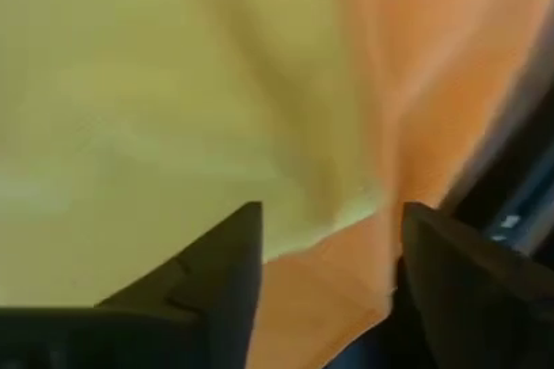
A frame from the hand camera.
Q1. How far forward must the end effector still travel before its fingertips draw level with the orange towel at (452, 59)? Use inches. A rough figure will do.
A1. The axial distance from the jaws to the orange towel at (452, 59) is 2 in.

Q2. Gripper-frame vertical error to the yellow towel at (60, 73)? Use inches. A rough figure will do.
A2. The gripper's vertical error to the yellow towel at (60, 73), expressed in its own frame, is 1 in up.

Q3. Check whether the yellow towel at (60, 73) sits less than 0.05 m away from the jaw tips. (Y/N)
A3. N

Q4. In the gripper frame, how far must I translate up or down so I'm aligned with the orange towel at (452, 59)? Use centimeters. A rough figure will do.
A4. The TCP, moving up or down in the gripper's own frame to center on the orange towel at (452, 59), needs to go 3 cm up.

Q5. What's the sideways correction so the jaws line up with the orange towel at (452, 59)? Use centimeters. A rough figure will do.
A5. In the left-right direction, the orange towel at (452, 59) is displaced from the claw by 4 cm to the right.

